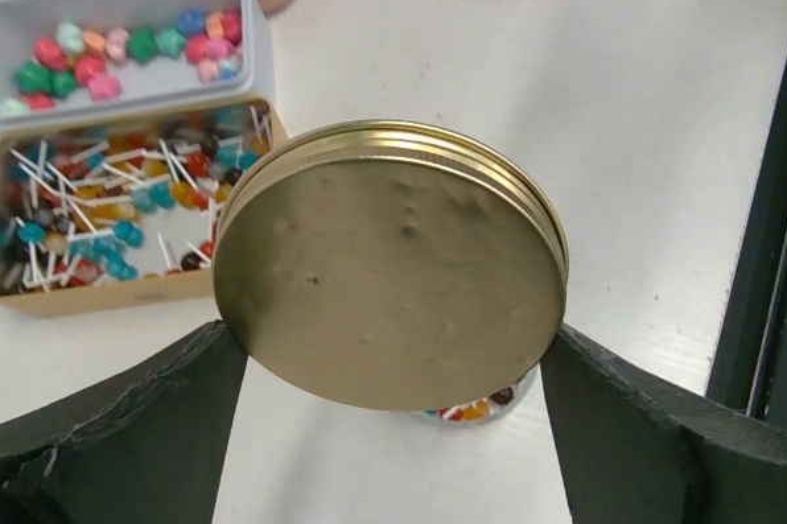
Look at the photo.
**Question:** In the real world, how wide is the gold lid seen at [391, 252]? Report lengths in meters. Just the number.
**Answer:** 0.076

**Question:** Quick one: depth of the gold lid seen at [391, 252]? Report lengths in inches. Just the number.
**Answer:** 4.7

